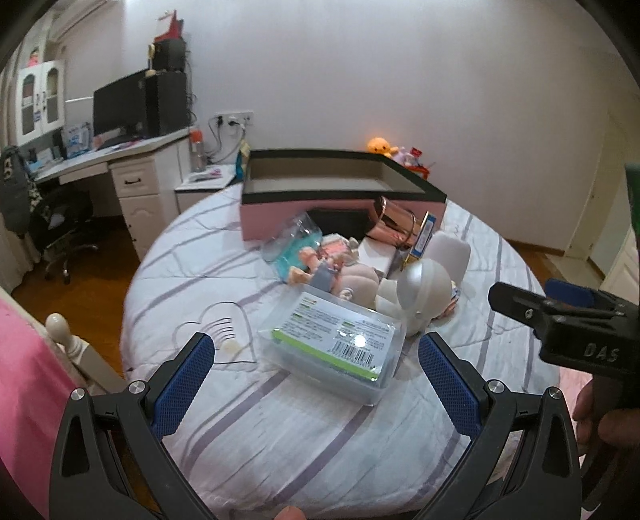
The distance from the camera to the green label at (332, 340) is 14.7 cm.
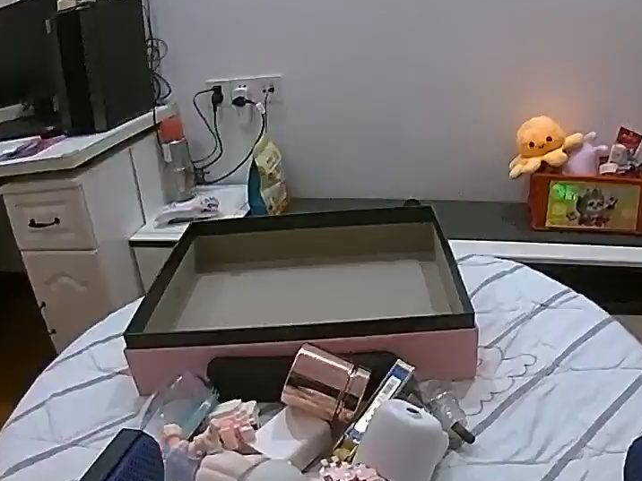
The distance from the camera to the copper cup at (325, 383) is 36.2 cm.
